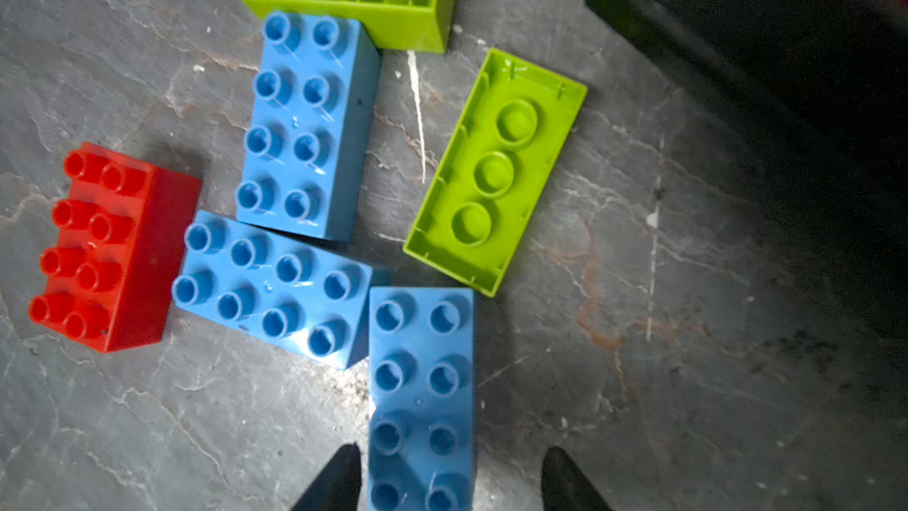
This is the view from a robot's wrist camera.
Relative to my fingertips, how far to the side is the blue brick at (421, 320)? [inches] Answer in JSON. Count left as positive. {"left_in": 0.3}
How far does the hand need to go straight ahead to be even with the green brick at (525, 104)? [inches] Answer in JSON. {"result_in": 2.0}
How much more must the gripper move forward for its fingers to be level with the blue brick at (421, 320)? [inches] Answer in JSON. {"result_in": 0.8}
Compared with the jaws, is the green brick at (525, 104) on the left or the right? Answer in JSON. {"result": "right"}
